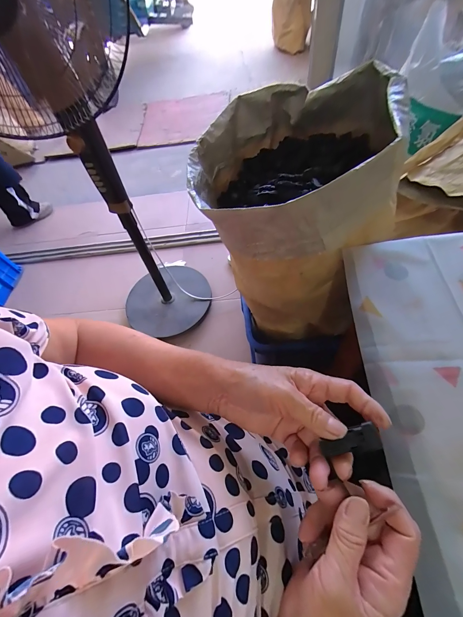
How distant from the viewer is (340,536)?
19.1 cm

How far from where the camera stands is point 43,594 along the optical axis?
115 mm

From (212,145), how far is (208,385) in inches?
17.25

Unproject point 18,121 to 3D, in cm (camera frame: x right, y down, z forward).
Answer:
(-37.9, -33.2, 47.5)

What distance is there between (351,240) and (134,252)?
113.2cm

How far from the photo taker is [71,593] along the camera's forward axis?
0.395ft

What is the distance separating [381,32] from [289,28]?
1029 mm

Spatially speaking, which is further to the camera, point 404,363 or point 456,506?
point 404,363

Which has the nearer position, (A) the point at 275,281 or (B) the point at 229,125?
(A) the point at 275,281

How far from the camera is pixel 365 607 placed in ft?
0.57

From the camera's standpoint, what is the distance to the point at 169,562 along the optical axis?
177 mm

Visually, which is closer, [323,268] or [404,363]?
[404,363]

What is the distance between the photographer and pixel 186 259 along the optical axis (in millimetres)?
1230

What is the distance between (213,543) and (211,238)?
3.924ft

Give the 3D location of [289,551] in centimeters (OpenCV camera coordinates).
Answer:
(5.2, 21.8, 23.9)

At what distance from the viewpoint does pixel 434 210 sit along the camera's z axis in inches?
26.78

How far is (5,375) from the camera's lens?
0.16 m

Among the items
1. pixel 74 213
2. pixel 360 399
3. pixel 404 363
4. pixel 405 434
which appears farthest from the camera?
pixel 74 213

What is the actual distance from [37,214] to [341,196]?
1741 millimetres

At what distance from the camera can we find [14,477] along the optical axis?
0.14 meters

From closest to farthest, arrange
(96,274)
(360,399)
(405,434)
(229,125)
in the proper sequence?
(360,399), (405,434), (229,125), (96,274)

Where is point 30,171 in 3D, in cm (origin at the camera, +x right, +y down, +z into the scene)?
(-145.2, -99.1, 193.1)

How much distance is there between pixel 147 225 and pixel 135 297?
18.25 inches
